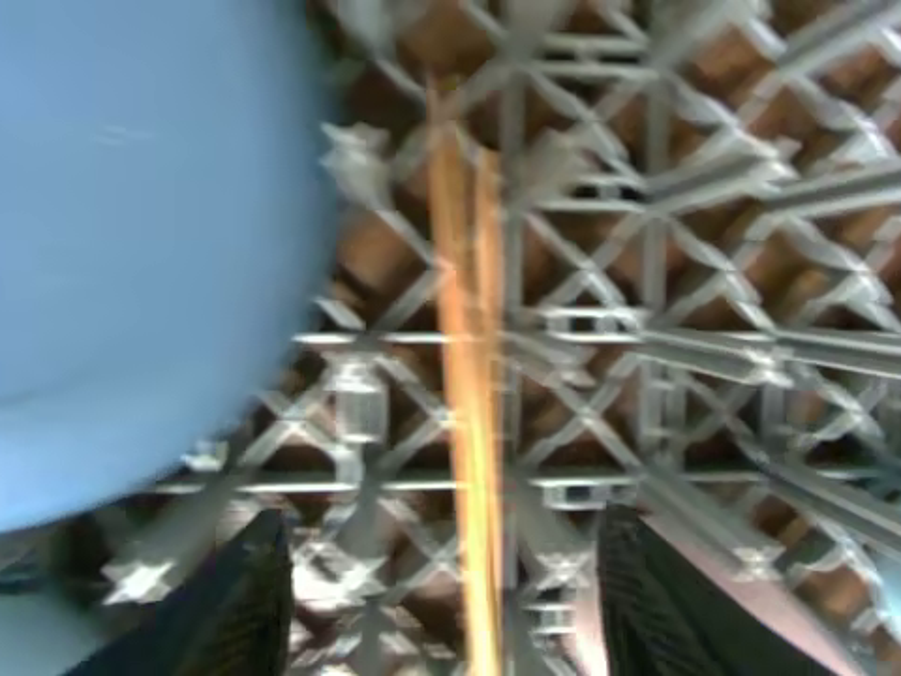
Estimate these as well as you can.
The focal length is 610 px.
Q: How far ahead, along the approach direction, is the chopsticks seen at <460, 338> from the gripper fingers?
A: 0.135 meters
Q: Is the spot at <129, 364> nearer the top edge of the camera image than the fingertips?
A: yes
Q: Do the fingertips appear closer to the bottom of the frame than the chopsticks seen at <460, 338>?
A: yes
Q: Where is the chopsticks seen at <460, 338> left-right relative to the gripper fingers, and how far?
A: 0.003 meters right
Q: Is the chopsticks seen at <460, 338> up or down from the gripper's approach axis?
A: down
